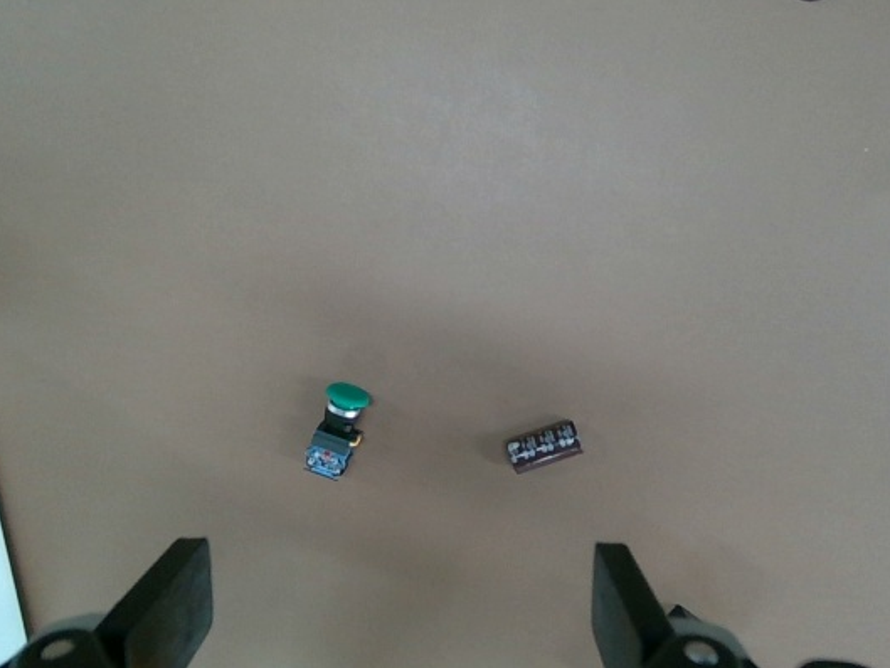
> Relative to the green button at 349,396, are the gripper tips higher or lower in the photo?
lower
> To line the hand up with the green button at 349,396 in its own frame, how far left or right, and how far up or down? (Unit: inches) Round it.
left by 3in and down by 2in
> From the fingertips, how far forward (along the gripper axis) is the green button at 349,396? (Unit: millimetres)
394mm
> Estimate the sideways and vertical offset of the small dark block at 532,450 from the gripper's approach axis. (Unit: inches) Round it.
right by 3in and down by 4in
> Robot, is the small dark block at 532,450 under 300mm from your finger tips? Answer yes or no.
no
